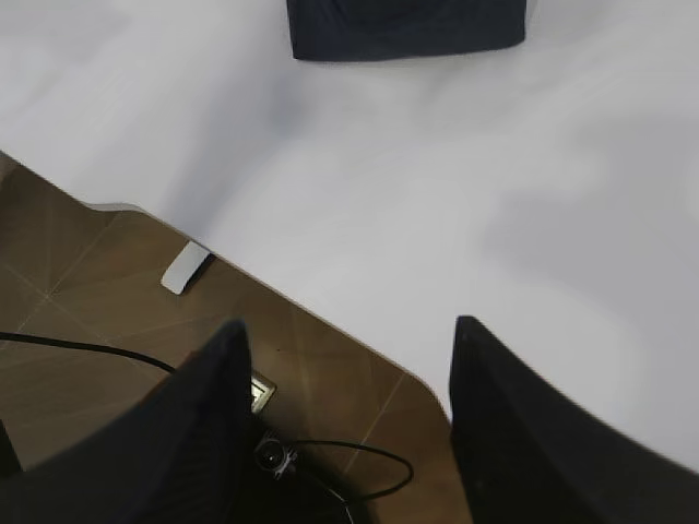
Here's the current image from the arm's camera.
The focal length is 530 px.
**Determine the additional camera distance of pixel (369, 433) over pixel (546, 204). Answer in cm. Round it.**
63 centimeters

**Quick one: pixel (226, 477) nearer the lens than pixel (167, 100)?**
yes

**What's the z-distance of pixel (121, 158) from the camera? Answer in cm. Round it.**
53 centimeters

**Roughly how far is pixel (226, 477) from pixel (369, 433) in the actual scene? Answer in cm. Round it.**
104 centimeters

